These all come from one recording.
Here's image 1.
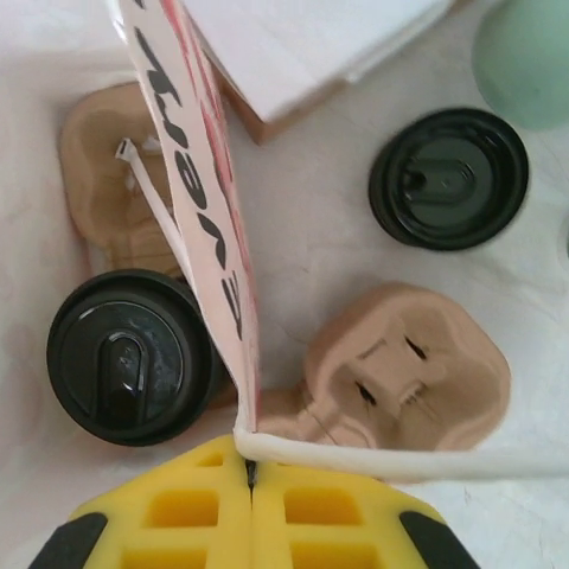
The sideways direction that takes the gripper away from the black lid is left.
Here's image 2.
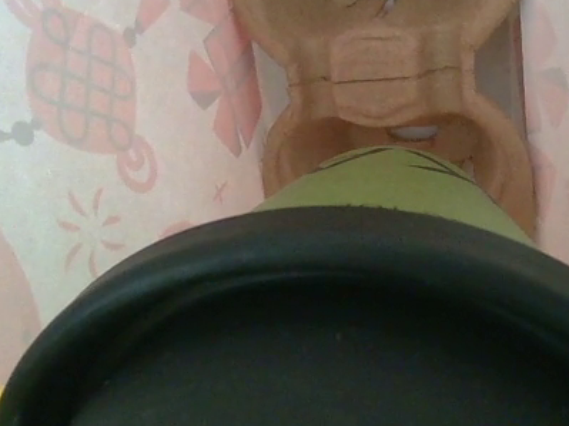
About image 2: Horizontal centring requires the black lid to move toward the left.
